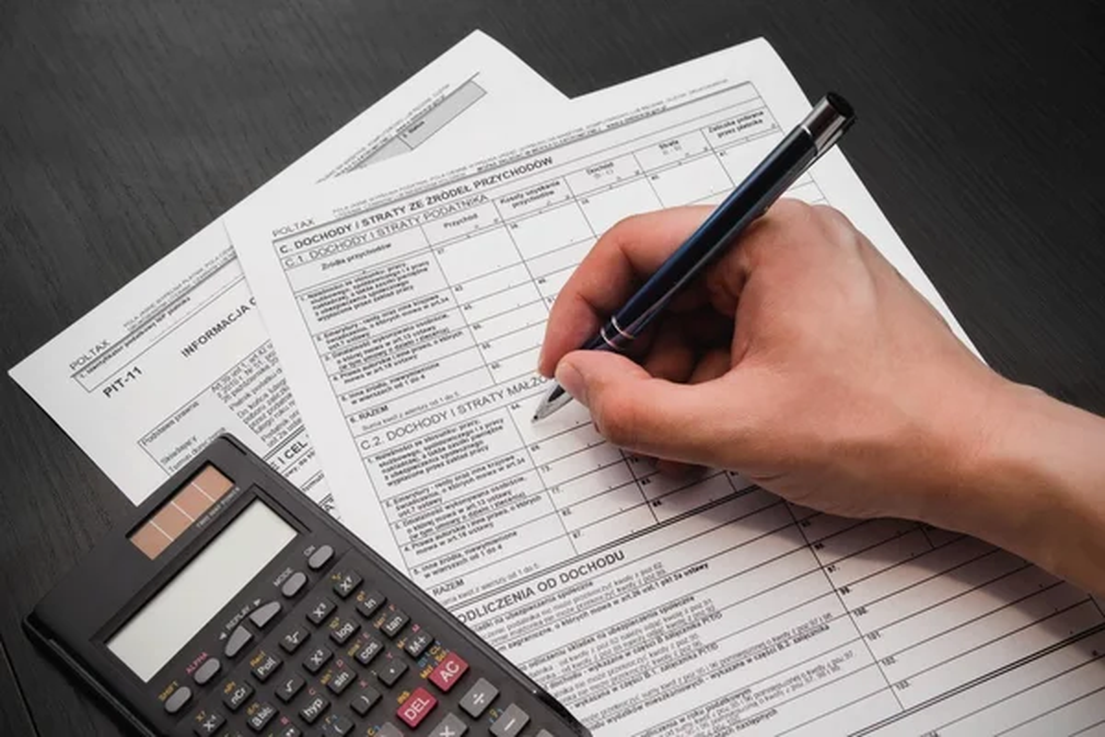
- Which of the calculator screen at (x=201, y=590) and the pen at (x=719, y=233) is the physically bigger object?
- the pen
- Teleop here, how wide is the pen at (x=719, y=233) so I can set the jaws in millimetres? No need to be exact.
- 10 mm
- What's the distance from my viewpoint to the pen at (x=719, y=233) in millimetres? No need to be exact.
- 451 mm
